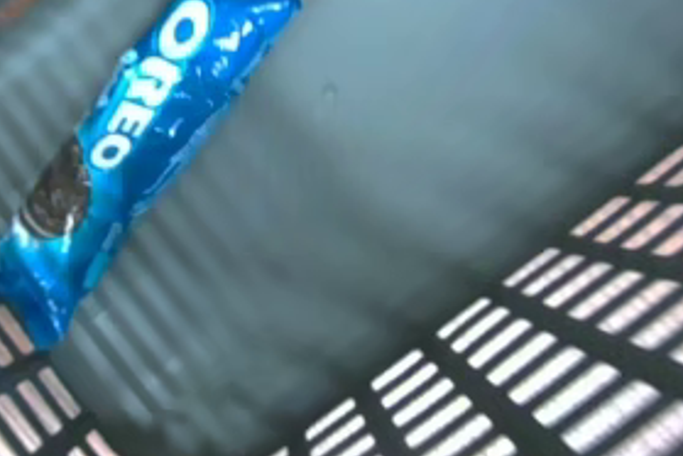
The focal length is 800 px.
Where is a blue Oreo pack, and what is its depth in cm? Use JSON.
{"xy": [184, 72], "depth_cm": 34.5}
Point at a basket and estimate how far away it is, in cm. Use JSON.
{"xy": [586, 219], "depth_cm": 34.6}
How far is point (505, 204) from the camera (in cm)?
36.6
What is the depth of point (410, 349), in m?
0.35
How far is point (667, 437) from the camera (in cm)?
18.3
